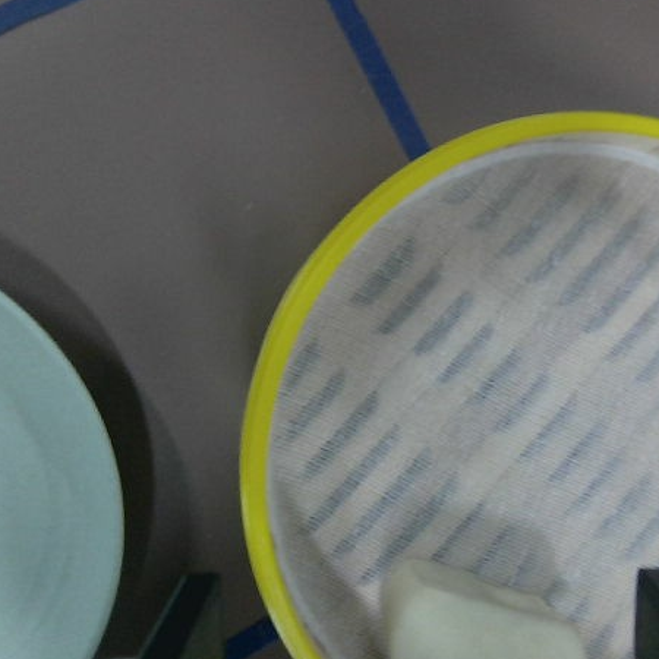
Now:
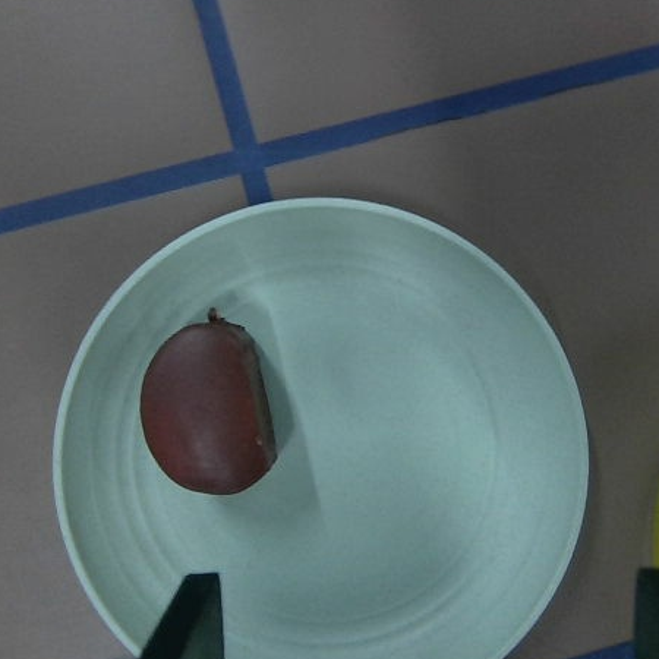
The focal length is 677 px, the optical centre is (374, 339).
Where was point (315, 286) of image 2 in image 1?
out of view
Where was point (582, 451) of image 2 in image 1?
[99, 438]
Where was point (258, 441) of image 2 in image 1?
out of view
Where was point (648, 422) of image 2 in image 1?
[214, 380]
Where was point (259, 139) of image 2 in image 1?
out of view
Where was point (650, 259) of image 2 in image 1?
[168, 199]
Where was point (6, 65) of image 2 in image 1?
out of view
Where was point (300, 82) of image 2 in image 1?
out of view
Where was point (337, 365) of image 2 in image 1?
out of view
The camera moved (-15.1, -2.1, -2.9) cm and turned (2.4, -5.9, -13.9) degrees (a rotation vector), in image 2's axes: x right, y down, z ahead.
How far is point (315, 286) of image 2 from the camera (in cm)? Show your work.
Match in image 1: out of view, so can't triangulate
Depth ≈ 27.1 cm
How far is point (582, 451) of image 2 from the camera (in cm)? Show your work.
Match in image 1: (99, 438)
Lens distortion: small
Corrected for the turn = (99, 438) rotated by (-2.4, 5.9, 13.9) degrees = (157, 404)
Parallax in x = 157 − 582 = -425 px
Pixels from centre = 157 − 374 = -217 px
Depth = (focal length × move right − pixels from centre × move ahead) ÷ parallax = (677 × (-15.1) − (-217) × (-2.9)) ÷ (-425) = (-10222.7 − 629.3) ÷ (-425) = -10852 ÷ (-425) = 25.5 cm
